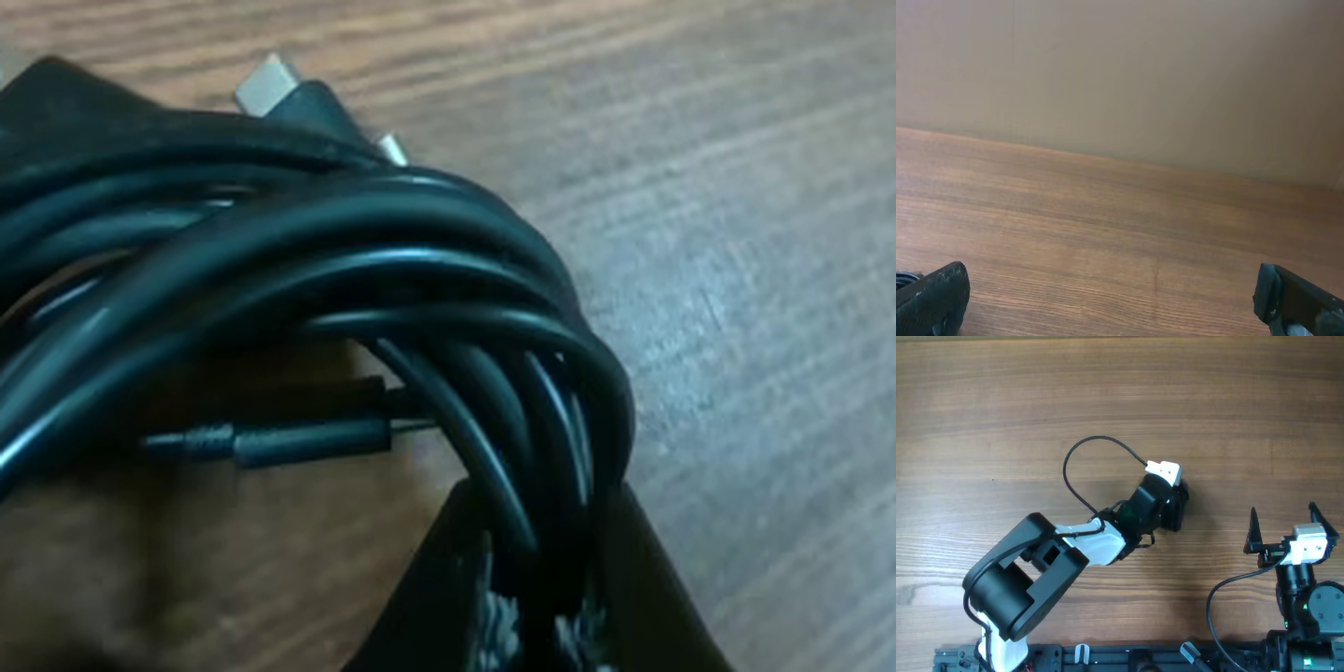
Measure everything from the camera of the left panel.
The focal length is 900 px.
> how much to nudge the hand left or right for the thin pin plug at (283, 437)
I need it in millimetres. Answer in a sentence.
With respect to the gripper tips, the lateral displacement of the thin pin plug at (283, 437) is 29 millimetres to the left.
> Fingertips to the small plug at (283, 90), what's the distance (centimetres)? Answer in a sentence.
The gap from the gripper tips to the small plug at (283, 90) is around 6.0 centimetres.
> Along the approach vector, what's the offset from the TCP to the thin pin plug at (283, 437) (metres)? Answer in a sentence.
The approach-axis offset between the TCP and the thin pin plug at (283, 437) is 0.009 metres.
